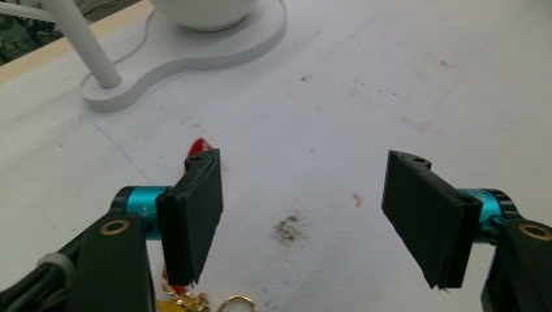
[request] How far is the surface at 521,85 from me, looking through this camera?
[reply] 27 cm.
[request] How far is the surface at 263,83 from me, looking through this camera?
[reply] 28 cm.
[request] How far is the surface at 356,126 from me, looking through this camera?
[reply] 24 cm.
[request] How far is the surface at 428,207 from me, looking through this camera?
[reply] 8 cm.
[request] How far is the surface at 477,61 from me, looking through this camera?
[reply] 29 cm.
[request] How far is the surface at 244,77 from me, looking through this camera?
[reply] 29 cm.
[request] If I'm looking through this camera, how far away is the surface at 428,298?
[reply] 17 cm.
